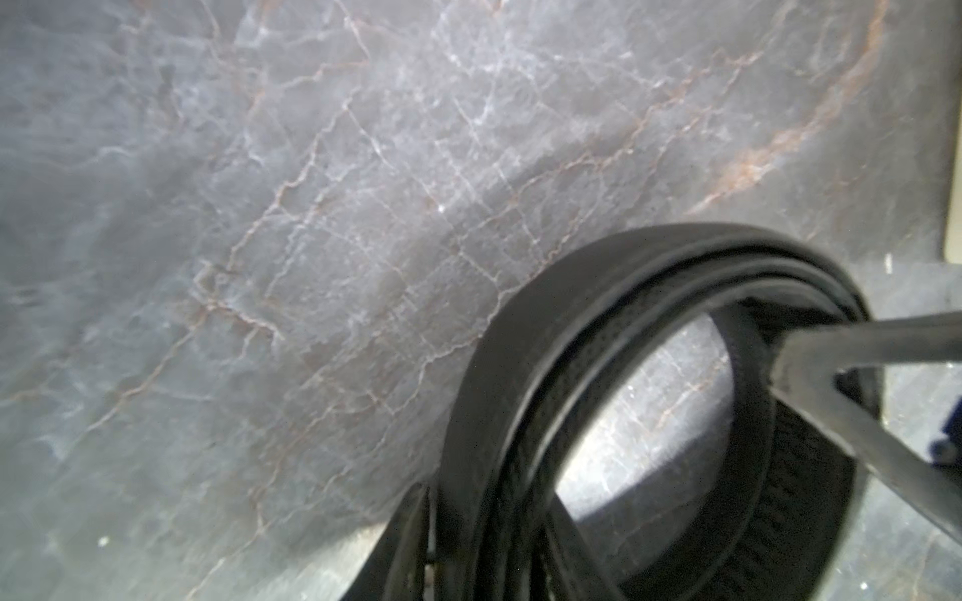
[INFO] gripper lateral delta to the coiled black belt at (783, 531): 11.6 centimeters right
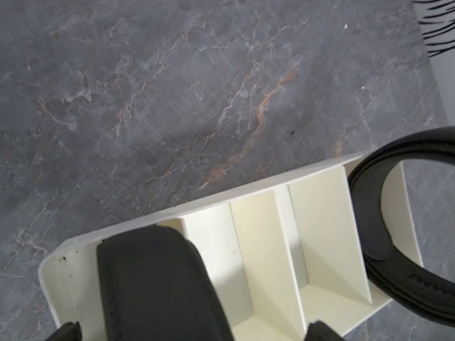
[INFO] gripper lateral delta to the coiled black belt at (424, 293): 18.0 centimeters right
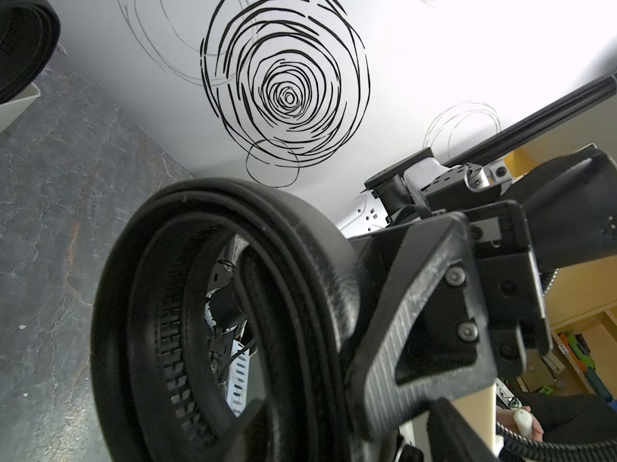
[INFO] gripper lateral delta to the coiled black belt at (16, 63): 31.1 centimeters left
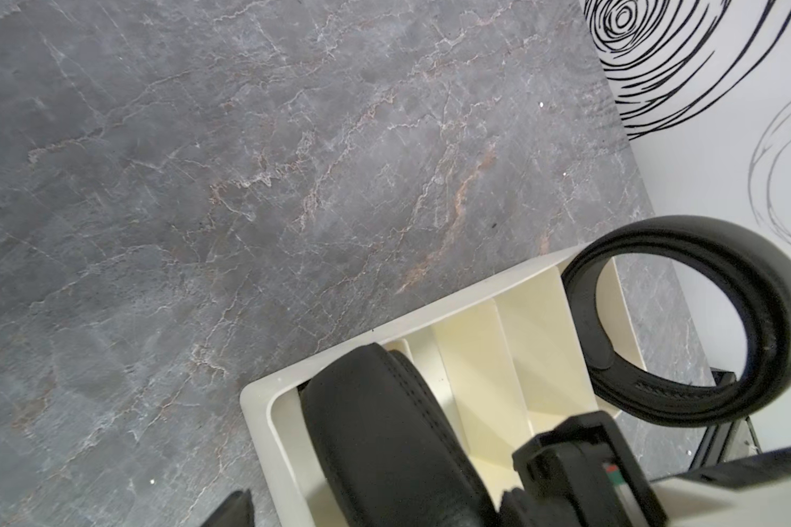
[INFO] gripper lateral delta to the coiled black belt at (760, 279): 19.7 centimeters right
